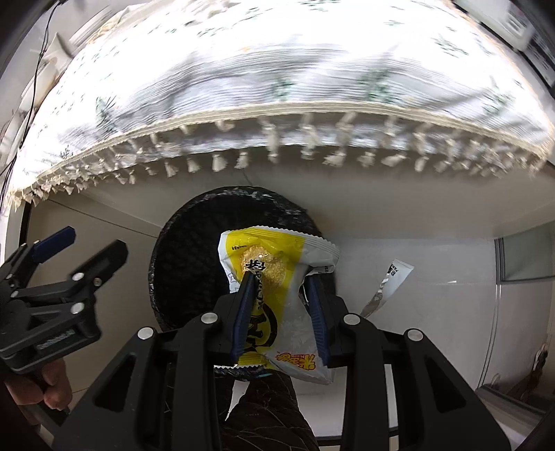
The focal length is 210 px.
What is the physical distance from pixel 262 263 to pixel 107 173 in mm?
257

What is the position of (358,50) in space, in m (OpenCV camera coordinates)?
(0.042, -0.098, 0.083)

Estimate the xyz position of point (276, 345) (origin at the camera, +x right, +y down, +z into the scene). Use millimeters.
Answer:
(-4, 69, 111)

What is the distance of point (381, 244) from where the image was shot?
866mm

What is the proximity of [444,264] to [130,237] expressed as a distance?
130.6 cm

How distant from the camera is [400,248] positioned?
0.859 m

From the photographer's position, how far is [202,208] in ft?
1.047

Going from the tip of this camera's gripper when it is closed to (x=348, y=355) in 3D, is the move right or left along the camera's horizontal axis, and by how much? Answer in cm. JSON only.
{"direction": "right", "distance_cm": 2.2}

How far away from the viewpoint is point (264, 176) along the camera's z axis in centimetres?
29.5

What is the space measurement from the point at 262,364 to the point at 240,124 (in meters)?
0.162

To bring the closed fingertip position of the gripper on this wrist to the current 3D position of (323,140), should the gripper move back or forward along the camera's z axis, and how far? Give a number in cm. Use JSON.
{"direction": "forward", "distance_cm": 2.5}

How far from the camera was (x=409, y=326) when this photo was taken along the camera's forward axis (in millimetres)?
786

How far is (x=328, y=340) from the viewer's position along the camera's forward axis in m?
0.069

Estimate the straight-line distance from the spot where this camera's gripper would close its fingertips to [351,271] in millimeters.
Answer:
796

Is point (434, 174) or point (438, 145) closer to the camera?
point (438, 145)

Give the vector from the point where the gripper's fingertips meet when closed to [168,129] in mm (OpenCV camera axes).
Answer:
(-88, -111, 5)

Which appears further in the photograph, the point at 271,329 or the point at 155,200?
the point at 155,200

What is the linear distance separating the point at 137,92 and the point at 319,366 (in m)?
0.214

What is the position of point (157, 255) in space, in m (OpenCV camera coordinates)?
(-0.199, 0.047, 0.296)

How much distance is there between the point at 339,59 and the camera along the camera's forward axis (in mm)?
90

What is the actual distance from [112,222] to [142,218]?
0.392 feet

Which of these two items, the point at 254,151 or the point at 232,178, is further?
the point at 232,178

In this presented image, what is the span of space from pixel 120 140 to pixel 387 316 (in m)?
1.023

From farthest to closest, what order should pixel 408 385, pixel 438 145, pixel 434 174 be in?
pixel 434 174 > pixel 438 145 > pixel 408 385

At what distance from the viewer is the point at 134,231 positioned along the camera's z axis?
56.3 centimetres

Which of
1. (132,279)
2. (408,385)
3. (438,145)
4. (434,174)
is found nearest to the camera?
(408,385)

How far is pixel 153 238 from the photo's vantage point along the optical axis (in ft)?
2.159
